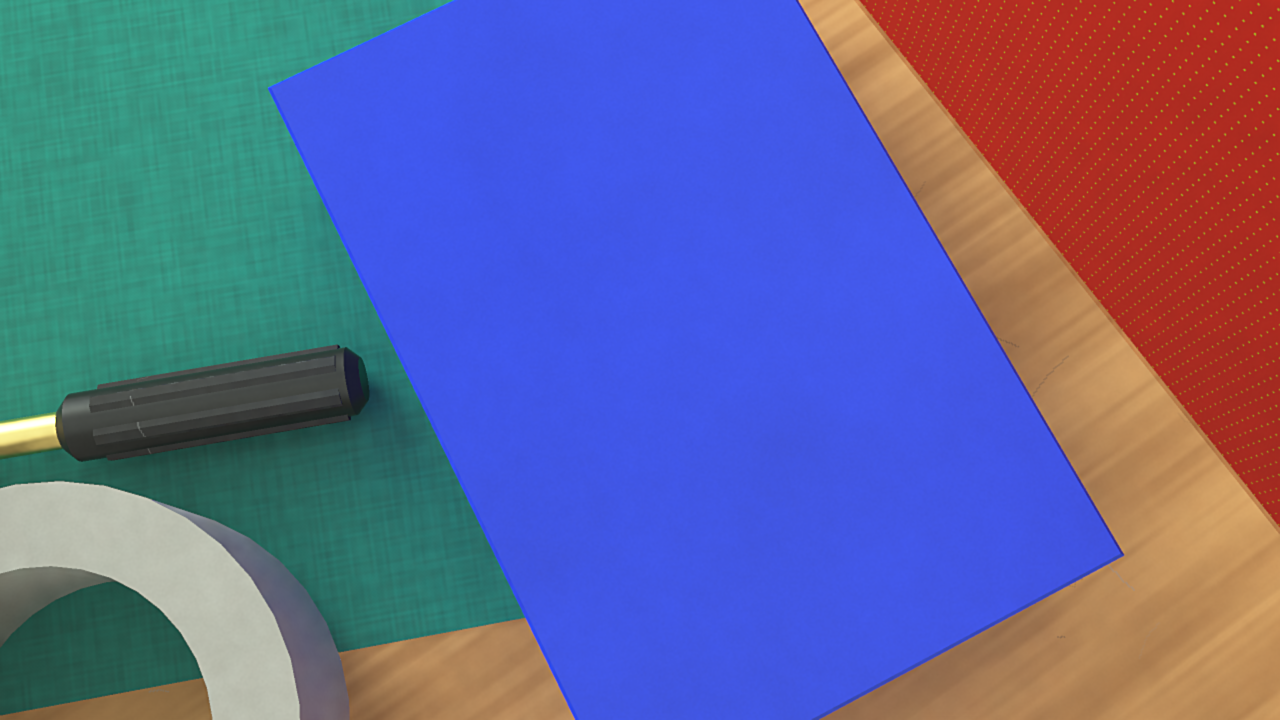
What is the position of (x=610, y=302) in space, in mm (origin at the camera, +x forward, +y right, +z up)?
(299, -6, 12)

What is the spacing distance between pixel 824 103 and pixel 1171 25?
1.891ft

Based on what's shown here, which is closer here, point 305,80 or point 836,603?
point 836,603

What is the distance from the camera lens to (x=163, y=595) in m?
0.294

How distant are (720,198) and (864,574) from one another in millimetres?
87

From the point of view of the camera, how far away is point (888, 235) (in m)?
0.301

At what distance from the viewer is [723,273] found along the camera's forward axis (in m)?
0.300

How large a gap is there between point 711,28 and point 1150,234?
0.737 m

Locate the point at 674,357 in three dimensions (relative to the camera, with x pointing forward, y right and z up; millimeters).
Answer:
(296, 7, 1)

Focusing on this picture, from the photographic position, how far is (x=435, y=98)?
30.9 cm

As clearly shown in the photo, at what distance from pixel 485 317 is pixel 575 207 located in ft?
0.103

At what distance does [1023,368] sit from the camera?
13.87 inches

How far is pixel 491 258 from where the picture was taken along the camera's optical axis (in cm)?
30.1

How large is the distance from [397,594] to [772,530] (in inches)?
4.15

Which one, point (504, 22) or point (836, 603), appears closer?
point (836, 603)

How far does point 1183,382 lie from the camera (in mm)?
1055

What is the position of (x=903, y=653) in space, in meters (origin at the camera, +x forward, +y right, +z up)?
(0.282, 0.054, -0.060)

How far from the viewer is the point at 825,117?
30.8 centimetres

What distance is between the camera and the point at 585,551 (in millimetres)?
287

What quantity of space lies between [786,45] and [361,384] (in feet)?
0.428
